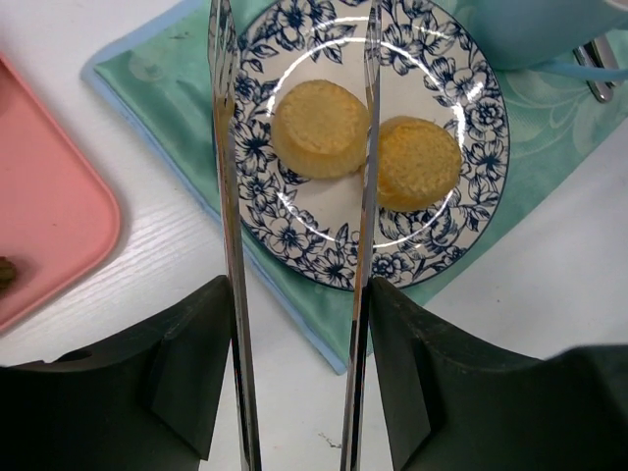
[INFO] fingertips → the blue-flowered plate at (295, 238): 11.4 cm
